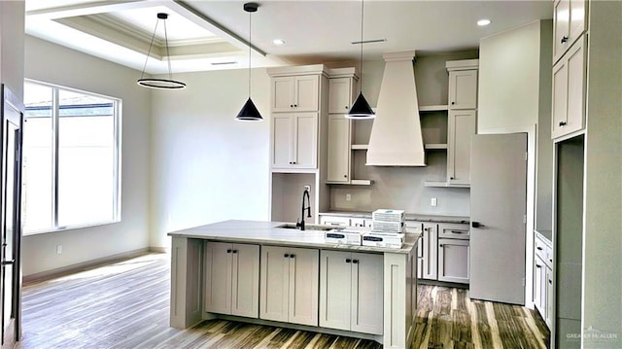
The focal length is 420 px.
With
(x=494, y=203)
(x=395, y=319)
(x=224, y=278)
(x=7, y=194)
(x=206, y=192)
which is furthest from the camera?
(x=206, y=192)

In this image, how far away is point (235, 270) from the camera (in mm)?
4078

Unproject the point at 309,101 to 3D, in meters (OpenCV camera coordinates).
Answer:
(-0.02, -1.07, 6.14)

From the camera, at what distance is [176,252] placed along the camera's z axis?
4.00 meters

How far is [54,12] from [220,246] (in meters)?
3.14

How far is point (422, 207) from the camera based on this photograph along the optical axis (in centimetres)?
618

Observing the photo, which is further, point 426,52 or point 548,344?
point 426,52

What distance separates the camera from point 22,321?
4082 mm

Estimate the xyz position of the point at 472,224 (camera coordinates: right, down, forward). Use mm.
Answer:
(1921, 588, 4980)

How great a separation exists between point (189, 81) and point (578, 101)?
6.31 metres

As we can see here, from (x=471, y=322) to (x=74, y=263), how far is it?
541 centimetres

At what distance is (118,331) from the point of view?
3887 millimetres

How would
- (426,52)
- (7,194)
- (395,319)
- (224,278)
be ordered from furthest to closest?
(426,52), (224,278), (395,319), (7,194)

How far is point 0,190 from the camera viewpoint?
253 cm

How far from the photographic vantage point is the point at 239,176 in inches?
281

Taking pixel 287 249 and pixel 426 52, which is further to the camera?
pixel 426 52

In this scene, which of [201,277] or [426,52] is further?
[426,52]

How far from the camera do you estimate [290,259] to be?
391 cm

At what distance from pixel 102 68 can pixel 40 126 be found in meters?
1.32

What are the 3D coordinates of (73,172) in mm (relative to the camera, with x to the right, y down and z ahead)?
(-3570, -29, 6305)

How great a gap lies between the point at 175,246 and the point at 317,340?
1.59 metres

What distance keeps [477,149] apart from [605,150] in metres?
2.60

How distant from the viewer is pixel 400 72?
595cm
